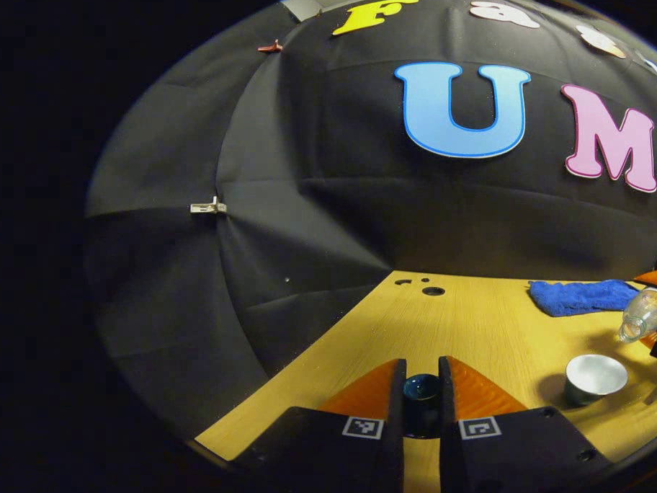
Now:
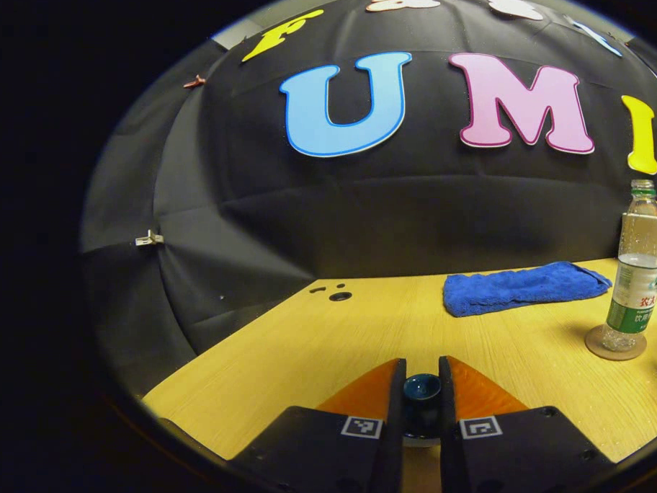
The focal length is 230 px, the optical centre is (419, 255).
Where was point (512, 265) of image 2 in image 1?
[576, 278]
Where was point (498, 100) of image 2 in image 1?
[596, 136]
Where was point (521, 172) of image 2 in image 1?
[602, 201]
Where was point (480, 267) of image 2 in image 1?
[549, 276]
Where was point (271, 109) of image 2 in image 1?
[380, 93]
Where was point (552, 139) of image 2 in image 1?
[629, 177]
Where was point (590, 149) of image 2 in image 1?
[653, 189]
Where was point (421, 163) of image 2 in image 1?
[530, 180]
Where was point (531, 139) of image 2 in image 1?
[615, 175]
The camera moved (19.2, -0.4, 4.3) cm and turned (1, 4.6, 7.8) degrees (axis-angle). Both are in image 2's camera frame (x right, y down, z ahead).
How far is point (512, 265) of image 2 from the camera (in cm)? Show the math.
Match in image 1: (576, 278)
Lens distortion: too large to triangulate
Estimated depth ≈ 55.2 cm
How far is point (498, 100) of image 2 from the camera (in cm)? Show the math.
Match in image 1: (596, 136)
Lens distortion: too large to triangulate
Estimated depth ≈ 37.0 cm
